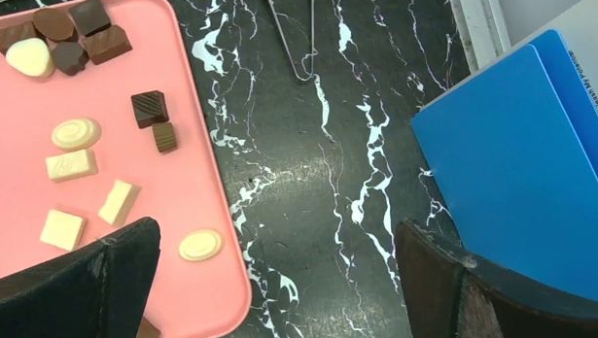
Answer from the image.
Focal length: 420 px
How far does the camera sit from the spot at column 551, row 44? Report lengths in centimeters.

24.4 centimeters

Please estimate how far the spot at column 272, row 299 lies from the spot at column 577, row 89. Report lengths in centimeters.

26.7 centimeters

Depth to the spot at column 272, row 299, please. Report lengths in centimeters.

35.8 centimeters

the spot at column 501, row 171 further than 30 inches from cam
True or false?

false

